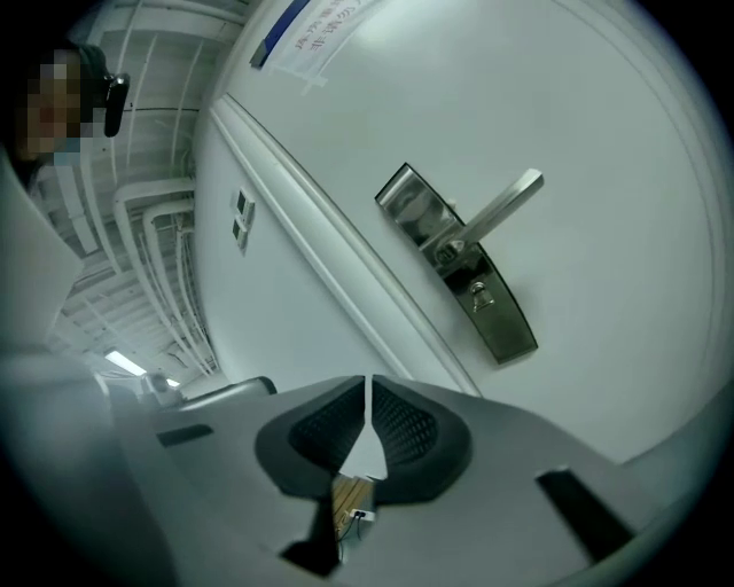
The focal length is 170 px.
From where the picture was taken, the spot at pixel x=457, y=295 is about 0.24 metres away.
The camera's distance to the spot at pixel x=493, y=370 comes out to 0.25 metres.
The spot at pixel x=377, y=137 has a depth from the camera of 0.21 metres.
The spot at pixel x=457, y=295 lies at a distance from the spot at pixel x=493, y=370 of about 0.17 metres.
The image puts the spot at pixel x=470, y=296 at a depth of 0.23 metres.
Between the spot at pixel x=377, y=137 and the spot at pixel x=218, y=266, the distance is 1.02 metres.
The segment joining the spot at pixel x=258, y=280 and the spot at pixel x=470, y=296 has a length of 0.62 metres.
